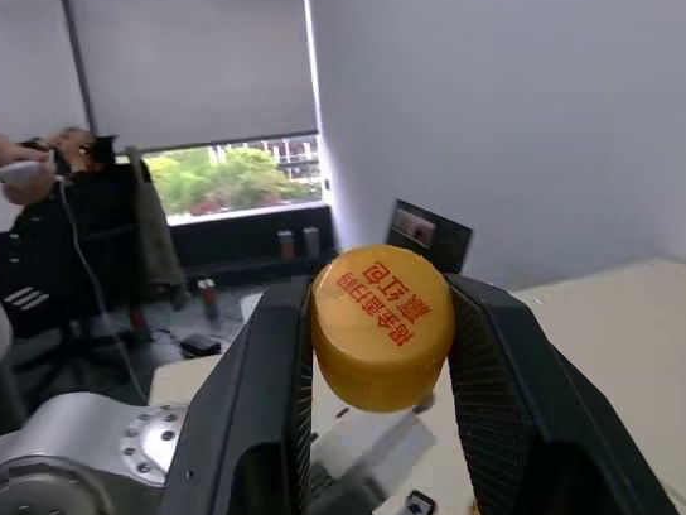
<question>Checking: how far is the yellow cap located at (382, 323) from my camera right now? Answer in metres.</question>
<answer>About 0.089 m</answer>
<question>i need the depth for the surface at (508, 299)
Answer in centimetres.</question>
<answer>About 8.6 cm</answer>
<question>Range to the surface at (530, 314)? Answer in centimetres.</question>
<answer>About 8.0 cm</answer>
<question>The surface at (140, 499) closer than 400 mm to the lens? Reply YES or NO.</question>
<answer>YES</answer>
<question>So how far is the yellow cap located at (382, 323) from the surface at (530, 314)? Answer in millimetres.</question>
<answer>About 25 mm</answer>
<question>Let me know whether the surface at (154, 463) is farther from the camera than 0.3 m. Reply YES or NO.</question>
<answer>NO</answer>
